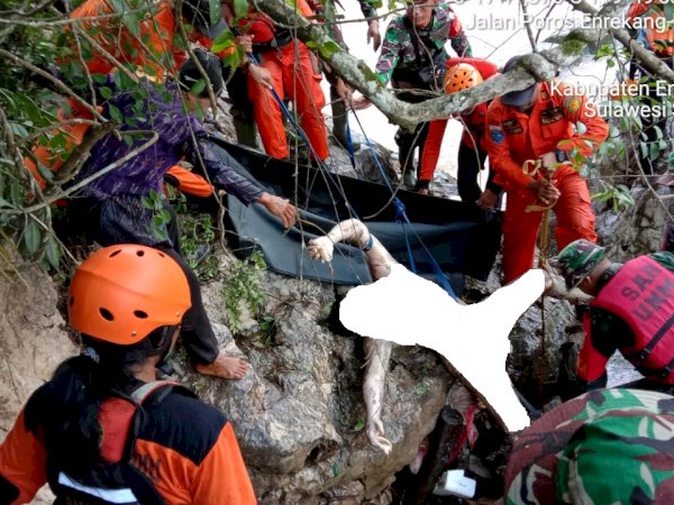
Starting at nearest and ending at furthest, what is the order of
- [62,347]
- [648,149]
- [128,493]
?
1. [128,493]
2. [62,347]
3. [648,149]

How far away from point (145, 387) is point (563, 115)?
3.83m

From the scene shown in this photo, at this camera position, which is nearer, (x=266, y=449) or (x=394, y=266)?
(x=266, y=449)

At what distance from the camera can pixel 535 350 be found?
17.8 ft

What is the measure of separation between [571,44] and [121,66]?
160 centimetres

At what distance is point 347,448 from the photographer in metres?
4.14

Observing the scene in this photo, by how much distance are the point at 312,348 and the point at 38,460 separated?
7.45ft

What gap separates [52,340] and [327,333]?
1.75m

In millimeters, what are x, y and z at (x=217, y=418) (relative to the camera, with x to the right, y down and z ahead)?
(-339, 468, 1936)

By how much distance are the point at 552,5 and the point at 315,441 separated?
2492 millimetres

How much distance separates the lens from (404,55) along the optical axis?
5.70m

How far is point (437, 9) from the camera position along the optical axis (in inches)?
215

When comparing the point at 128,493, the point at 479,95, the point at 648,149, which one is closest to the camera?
the point at 128,493

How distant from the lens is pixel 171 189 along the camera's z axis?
4.25 metres

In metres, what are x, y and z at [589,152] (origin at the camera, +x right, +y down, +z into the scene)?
(1.41, -0.56, 3.89)

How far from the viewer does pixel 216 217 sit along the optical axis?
176 inches

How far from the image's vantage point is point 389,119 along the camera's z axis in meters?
2.51

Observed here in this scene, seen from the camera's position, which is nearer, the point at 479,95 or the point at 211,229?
the point at 479,95

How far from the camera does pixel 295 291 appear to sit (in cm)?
451

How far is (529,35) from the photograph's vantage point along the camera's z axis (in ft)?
9.17

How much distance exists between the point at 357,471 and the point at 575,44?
2.79 m

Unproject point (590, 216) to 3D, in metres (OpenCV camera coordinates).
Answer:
(1.81, -0.26, 4.98)

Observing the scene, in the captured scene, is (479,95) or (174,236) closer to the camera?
(479,95)
